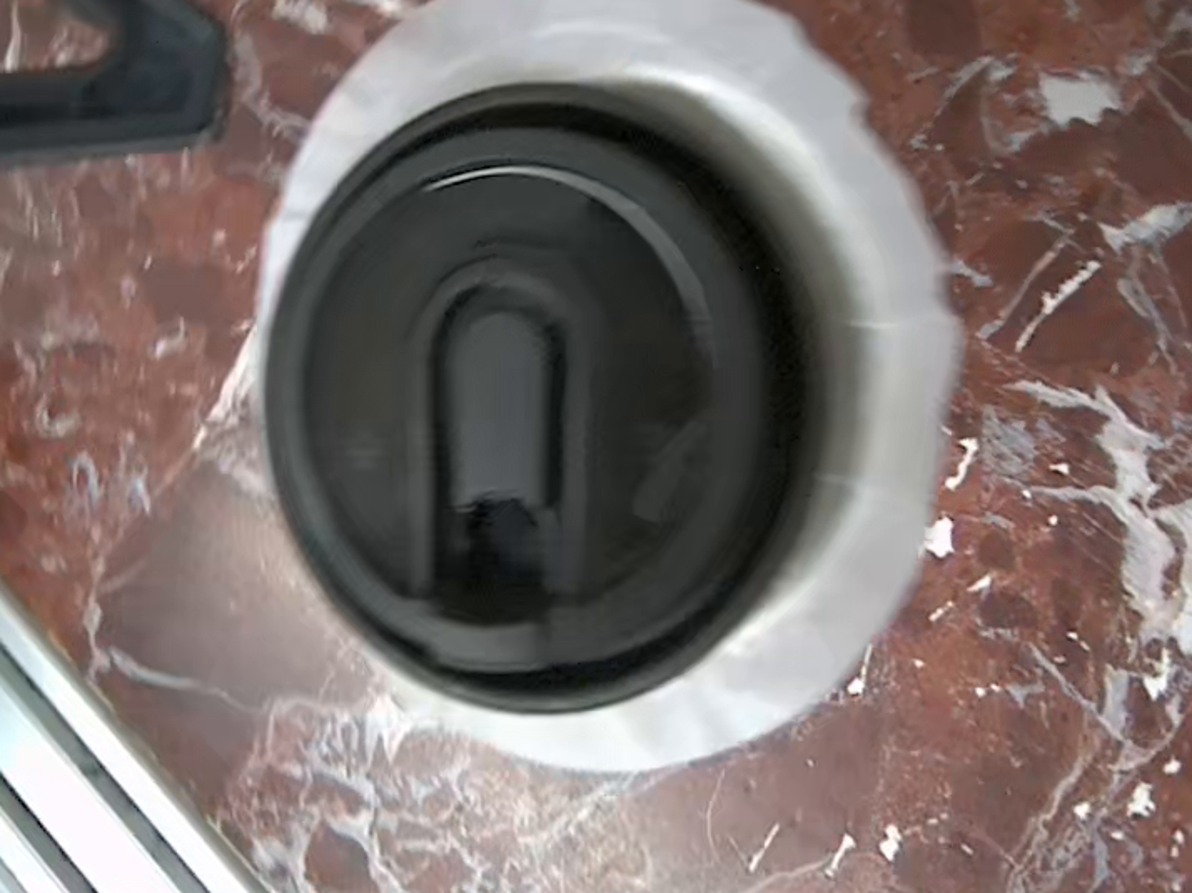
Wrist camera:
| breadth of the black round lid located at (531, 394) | 80 mm |
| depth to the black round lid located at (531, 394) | 158 mm |
